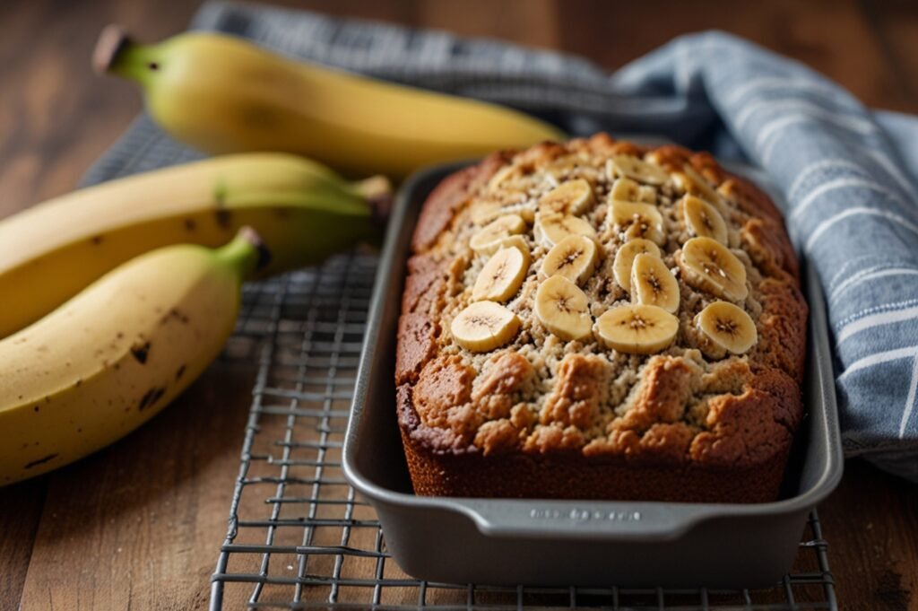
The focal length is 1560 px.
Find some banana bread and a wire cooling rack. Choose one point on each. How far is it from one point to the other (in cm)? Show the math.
Banana bread: at (600, 330), depth ≈ 42.9 cm
Wire cooling rack: at (334, 524), depth ≈ 45.1 cm
Offset across the image ≈ 9.4 cm
Depth offset = 45.1 - 42.9 = 2.2 cm
Distance = sqrt(offset across the image^2 + depth offset^2) = sqrt(9.4^2 + 2.2^2) = 9.7 cm
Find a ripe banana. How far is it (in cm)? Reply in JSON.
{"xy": [304, 108], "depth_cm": 59.3}
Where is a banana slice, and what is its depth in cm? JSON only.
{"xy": [637, 329], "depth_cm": 42.9}
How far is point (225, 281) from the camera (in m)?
0.514
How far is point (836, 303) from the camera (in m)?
0.474
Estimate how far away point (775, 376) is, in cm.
43.4
